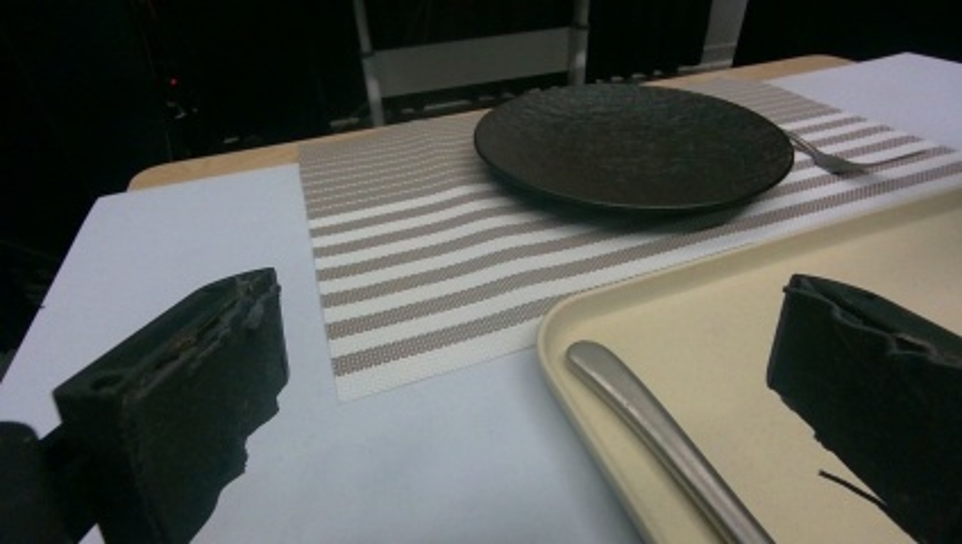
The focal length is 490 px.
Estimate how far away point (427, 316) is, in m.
0.23
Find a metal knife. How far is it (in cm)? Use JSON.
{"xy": [663, 436], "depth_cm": 17.0}
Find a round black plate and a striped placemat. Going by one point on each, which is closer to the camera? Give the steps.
Round black plate: pixel (629, 141), depth ~ 36.3 cm
Striped placemat: pixel (432, 261), depth ~ 26.7 cm
Depths: 26.7 < 36.3
Closer: striped placemat
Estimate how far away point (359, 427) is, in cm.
18.6
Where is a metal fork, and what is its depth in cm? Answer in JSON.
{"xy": [824, 155], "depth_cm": 34.7}
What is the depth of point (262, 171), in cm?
36.9
